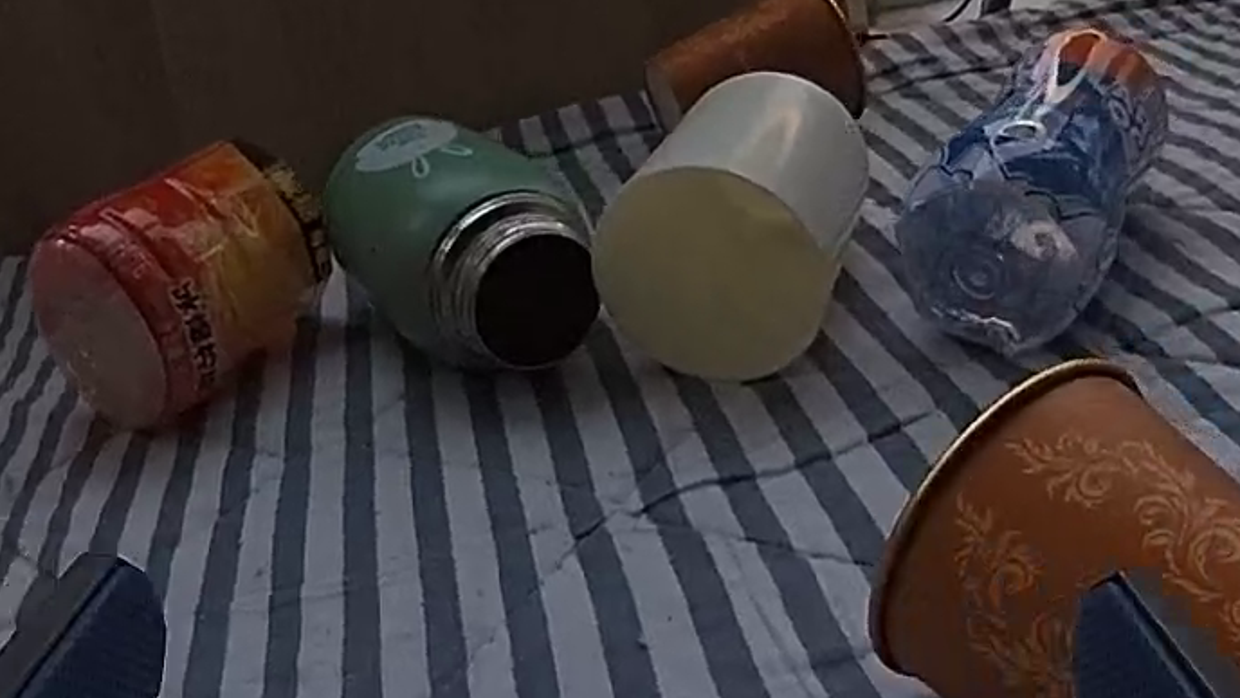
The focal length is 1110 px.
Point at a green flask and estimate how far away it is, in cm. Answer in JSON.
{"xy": [458, 233], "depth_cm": 34.8}
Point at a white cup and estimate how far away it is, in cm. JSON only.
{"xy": [720, 249], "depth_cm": 32.6}
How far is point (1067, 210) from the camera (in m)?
0.30
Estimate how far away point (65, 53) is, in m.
0.57
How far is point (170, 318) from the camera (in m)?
0.36
